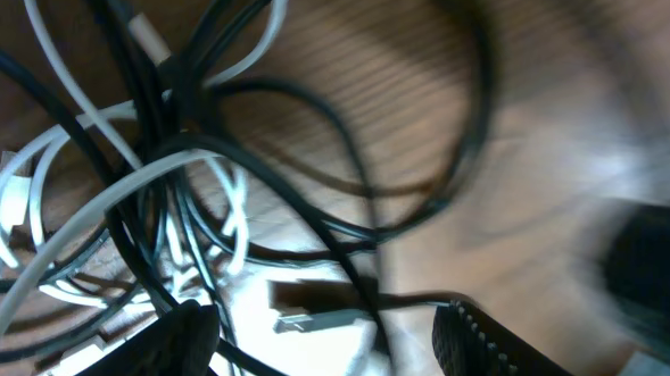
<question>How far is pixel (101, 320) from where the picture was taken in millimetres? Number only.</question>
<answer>139</answer>
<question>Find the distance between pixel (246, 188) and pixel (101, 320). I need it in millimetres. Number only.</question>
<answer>75</answer>
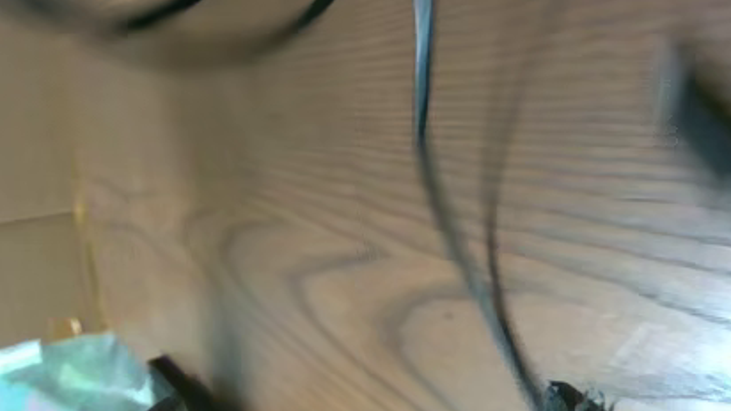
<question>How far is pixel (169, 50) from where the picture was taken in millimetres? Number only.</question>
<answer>476</answer>
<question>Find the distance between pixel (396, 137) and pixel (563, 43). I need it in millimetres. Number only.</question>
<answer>92</answer>
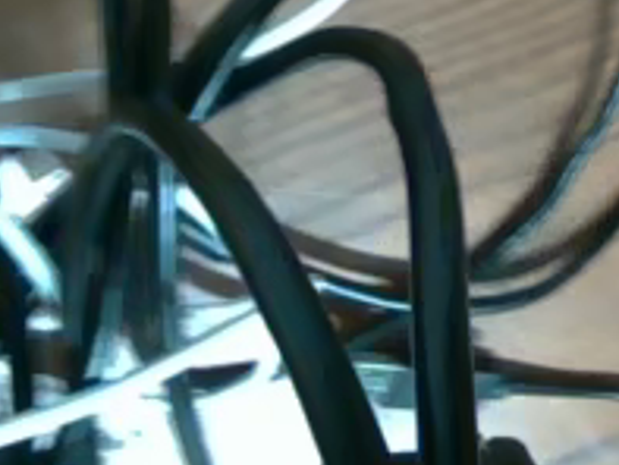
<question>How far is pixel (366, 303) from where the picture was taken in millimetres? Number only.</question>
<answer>240</answer>
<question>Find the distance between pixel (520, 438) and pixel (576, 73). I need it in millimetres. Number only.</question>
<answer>94</answer>
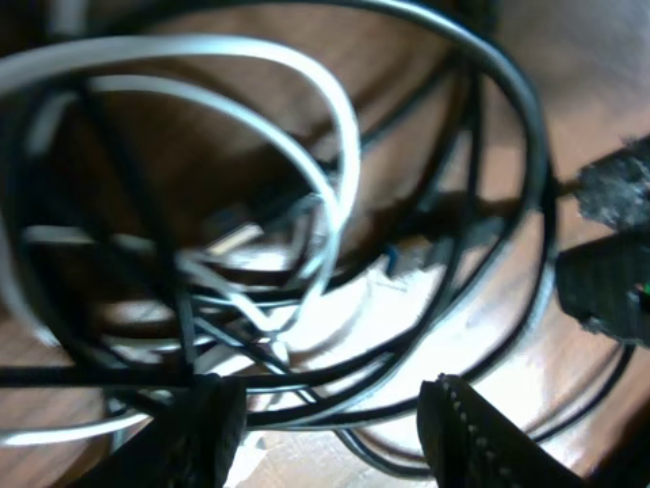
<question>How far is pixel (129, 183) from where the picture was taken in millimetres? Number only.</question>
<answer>103</answer>
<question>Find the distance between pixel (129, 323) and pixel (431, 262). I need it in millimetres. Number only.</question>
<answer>92</answer>
